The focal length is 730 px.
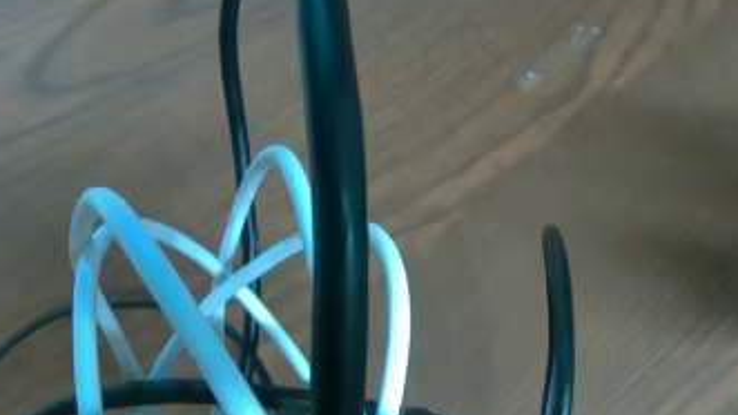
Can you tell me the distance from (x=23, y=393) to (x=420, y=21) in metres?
0.346

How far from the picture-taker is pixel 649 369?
401mm

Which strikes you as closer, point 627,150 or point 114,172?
point 114,172

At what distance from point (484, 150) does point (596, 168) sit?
7.2cm

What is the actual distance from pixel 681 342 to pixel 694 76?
0.664 feet

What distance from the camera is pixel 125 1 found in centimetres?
50.6

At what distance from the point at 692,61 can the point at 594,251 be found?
7.16 inches

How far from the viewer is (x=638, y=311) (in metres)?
0.418

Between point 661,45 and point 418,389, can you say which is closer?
point 418,389

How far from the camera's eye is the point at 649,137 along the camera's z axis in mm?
480

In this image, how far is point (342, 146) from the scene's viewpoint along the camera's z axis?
69mm

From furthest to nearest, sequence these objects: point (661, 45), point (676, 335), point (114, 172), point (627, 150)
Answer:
point (661, 45) → point (627, 150) → point (114, 172) → point (676, 335)

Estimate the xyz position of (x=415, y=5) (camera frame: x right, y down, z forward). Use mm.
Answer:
(34, -147, 524)

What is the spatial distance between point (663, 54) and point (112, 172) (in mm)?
385

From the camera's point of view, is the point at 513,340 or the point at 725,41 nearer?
the point at 513,340

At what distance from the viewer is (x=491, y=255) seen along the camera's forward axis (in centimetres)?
42.9

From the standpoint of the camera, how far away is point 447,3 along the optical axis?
527 mm

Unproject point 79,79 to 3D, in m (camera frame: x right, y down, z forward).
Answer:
(-0.190, -0.084, 0.471)

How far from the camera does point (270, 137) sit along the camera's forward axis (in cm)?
45.8

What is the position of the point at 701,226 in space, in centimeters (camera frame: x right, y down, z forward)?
(20.6, 1.2, 44.9)

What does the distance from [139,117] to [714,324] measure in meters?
0.370

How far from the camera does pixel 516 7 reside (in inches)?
20.85

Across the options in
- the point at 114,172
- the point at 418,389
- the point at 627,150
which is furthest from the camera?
the point at 627,150
